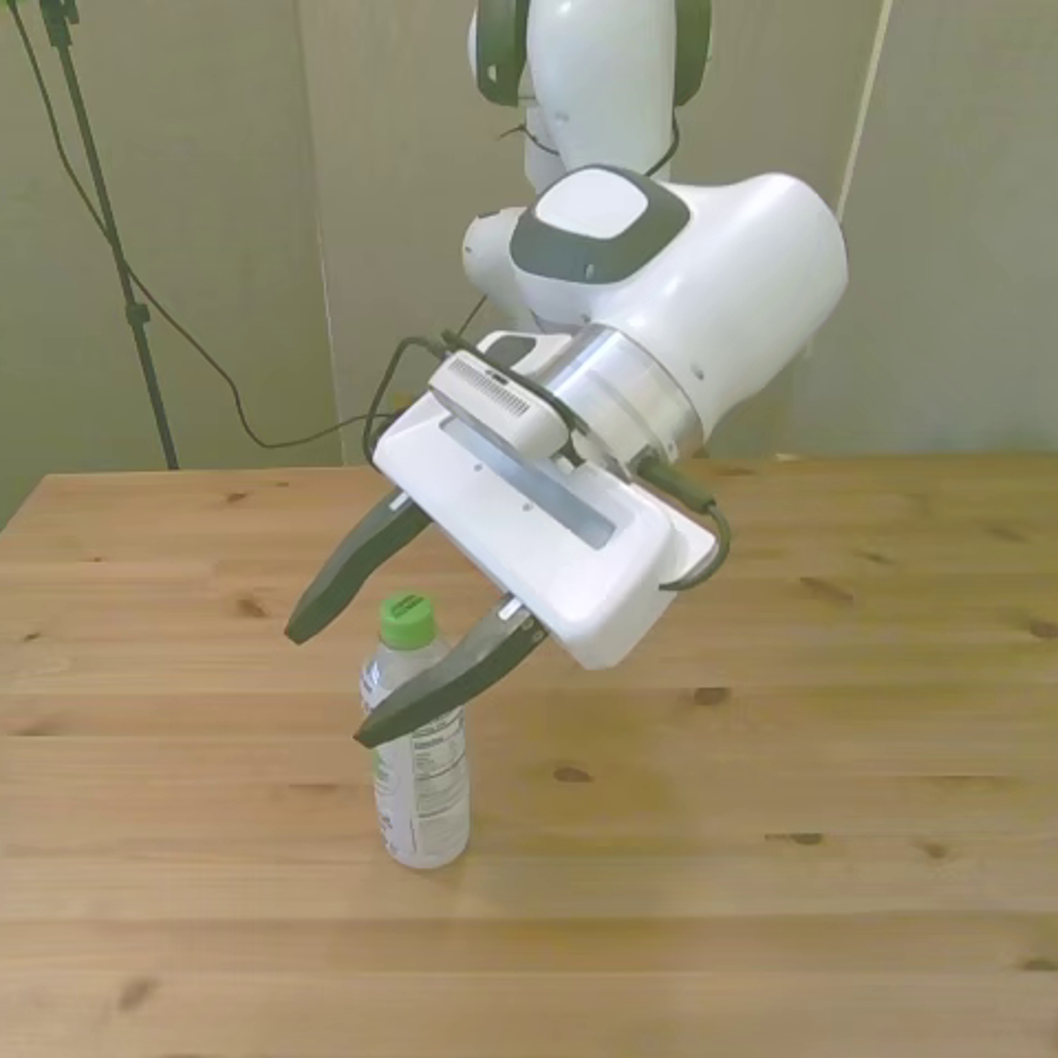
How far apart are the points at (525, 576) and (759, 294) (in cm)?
17.5
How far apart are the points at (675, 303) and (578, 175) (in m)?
0.114
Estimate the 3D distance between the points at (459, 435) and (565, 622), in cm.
14.1
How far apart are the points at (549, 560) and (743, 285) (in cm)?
16.1
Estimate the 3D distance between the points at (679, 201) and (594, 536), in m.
0.190
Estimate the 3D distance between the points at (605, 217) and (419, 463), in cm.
16.0
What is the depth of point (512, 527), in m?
0.407
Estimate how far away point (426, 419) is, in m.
0.484
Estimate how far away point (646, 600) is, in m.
0.370
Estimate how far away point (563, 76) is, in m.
0.600
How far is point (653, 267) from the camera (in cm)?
42.8
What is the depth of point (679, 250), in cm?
42.3
